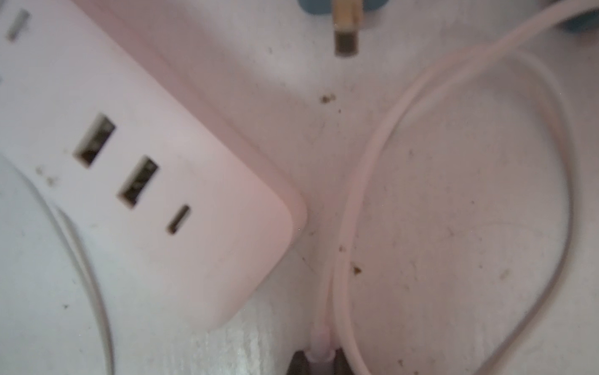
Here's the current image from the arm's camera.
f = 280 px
Depth estimate for the white power strip at x=131, y=179, please. -> roughly 3.0 in
Please report the distance between the lens and the point at x=565, y=224. -> roughly 3.1 in
Distance from camera to the point at x=339, y=244: does it exceed 2 in? -> yes
Can you measure the point at x=532, y=50 to the white power strip at x=131, y=179? -> roughly 4.6 in
How far away does the point at x=595, y=212 sit from the point where this was shot? -> roughly 3.1 in
what depth is the point at x=532, y=50 at -> roughly 3.1 in
How distant is the point at x=585, y=142 from the point at x=565, y=224? -> roughly 0.9 in
Give me the depth of the point at x=245, y=119. -> roughly 3.6 in
